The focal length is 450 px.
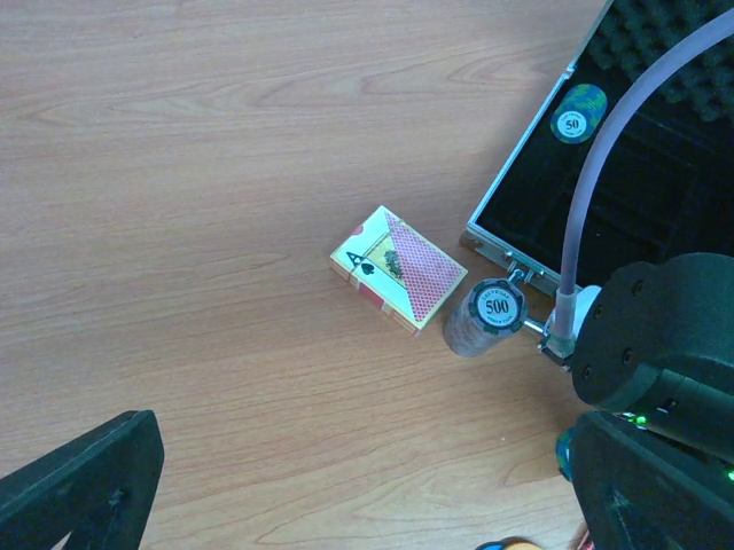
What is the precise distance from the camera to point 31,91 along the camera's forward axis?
1.381 ft

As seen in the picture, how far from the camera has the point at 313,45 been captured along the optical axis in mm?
465

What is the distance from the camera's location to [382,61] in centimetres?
46.3

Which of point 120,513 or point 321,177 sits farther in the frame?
point 321,177

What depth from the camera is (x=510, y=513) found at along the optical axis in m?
0.308

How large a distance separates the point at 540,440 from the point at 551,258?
5.66 inches

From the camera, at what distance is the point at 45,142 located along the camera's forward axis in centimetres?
40.0

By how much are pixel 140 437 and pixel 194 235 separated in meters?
0.310

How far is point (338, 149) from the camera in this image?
0.417 metres

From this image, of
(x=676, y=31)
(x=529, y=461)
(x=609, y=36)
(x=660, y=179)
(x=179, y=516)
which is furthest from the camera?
(x=660, y=179)

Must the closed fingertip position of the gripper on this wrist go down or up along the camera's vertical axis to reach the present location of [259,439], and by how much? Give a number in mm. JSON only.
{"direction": "down", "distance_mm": 80}

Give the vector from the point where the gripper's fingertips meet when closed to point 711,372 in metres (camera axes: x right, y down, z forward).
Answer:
(0.100, -0.007, 0.033)

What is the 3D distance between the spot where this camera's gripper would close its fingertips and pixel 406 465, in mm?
244

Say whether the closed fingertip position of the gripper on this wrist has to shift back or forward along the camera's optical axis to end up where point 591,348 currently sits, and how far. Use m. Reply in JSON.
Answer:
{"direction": "forward", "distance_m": 0.078}

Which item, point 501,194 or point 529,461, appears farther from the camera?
point 501,194

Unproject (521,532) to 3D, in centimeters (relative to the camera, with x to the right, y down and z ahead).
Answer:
(10.9, 17.4, 30.4)

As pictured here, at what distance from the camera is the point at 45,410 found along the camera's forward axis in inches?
12.39

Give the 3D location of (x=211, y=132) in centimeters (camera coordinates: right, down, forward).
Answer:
(-14.0, -13.5, 41.5)

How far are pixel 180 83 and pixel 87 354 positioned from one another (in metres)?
0.270

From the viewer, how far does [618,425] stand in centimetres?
8.1

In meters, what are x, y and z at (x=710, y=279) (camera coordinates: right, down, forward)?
(0.102, 0.000, 0.130)

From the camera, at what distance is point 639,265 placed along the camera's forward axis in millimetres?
158

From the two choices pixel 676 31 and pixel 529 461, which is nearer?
pixel 529 461

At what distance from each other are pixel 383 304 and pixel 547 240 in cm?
15.1

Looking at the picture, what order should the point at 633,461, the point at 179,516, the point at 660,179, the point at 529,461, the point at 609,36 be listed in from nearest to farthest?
the point at 633,461 → the point at 179,516 → the point at 529,461 → the point at 609,36 → the point at 660,179

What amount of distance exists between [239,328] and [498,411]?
0.207 meters

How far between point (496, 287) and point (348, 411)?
0.139 meters
